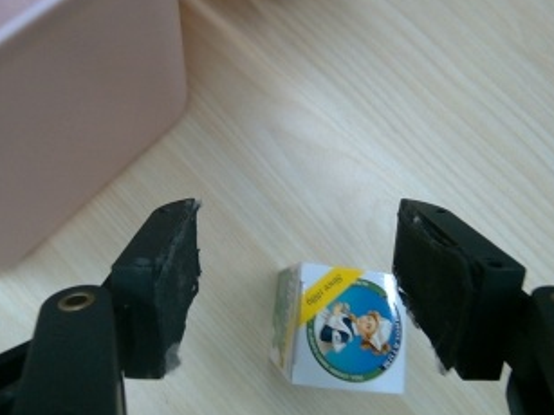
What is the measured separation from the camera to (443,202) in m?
0.237

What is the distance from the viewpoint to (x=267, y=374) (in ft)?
0.665

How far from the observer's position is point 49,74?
11.1 centimetres

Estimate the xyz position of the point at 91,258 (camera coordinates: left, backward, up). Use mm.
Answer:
(98, -203, -27)

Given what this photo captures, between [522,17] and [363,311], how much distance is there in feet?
0.822

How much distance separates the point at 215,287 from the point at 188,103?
0.107 m

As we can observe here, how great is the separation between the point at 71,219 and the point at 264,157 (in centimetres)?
11.1

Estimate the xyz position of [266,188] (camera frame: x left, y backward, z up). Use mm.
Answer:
(6, -224, 11)

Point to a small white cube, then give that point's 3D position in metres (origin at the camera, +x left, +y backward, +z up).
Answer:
(341, 336), at (-0.024, -0.150, -0.049)

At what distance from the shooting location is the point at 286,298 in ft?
0.586

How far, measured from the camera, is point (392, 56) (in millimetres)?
254

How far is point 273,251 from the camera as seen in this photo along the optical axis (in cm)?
21.6

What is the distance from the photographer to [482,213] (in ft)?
0.782

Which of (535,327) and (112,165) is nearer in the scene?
(535,327)

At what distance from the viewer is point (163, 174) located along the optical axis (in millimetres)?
217

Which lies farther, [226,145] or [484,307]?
[226,145]

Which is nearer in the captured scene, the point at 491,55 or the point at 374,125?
the point at 374,125

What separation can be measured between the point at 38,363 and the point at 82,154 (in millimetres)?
131
